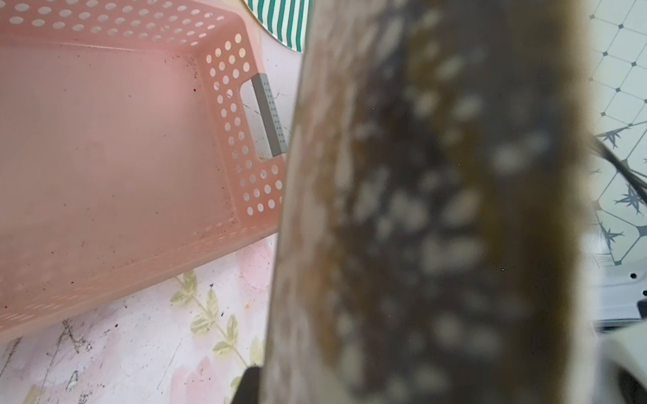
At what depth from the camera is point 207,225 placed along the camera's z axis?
15.60 inches

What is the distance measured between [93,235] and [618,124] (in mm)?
767

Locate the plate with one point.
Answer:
(429,187)

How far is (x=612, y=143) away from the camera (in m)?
0.684

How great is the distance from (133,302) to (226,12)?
0.264 meters

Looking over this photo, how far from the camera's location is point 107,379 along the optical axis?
304 millimetres

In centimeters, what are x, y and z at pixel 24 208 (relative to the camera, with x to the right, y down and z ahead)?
(-21.8, 0.4, 27.6)

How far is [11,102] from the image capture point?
279mm

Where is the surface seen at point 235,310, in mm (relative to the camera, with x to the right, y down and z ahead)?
(-91, 102, 407)

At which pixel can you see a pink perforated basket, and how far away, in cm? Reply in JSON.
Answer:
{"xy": [34, 138], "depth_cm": 28.7}

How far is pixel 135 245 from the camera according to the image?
0.336m

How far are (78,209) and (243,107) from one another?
180 millimetres

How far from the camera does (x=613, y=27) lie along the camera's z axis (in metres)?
0.619

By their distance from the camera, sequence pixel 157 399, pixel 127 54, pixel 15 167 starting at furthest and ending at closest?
pixel 127 54, pixel 157 399, pixel 15 167

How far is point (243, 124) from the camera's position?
1.334 ft

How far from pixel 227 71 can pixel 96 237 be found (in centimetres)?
20.0

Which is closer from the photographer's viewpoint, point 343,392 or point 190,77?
point 343,392

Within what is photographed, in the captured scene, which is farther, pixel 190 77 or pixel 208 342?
pixel 190 77

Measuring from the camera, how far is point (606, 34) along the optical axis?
626 millimetres
